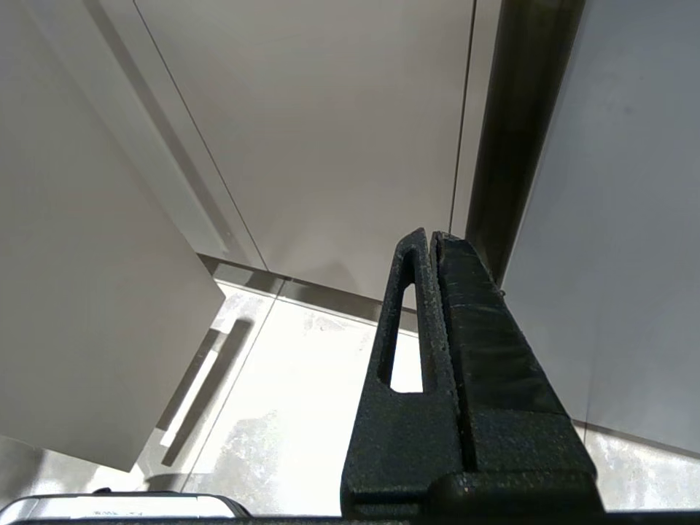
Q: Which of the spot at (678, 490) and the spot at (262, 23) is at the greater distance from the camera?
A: The spot at (678, 490)
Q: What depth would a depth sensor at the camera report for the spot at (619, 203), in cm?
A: 34.8 centimeters
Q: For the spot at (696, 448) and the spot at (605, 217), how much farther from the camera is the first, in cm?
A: 34.8 centimeters
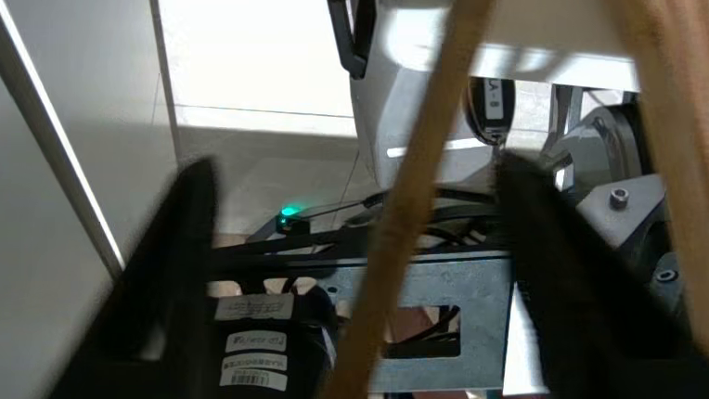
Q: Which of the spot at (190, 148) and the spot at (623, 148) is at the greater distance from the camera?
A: The spot at (190, 148)
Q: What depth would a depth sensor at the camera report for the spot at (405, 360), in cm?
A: 40.9 centimeters
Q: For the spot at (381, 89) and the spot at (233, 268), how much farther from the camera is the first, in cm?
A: 29.0 centimeters
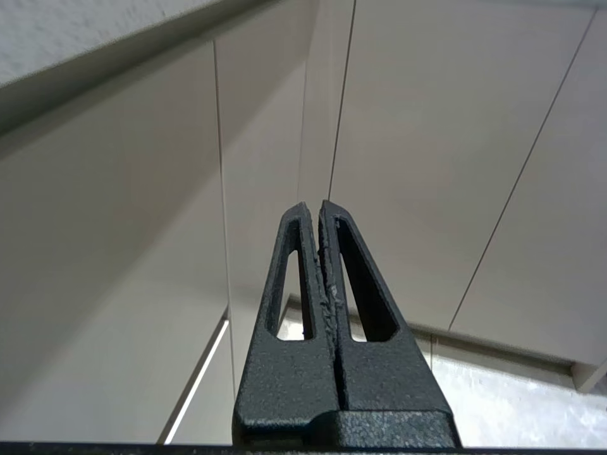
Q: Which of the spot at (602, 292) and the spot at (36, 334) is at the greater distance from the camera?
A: The spot at (602, 292)
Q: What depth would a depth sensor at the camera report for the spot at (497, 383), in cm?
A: 99.4 centimeters
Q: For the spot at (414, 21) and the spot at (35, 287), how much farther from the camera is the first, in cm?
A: 42.4 centimeters
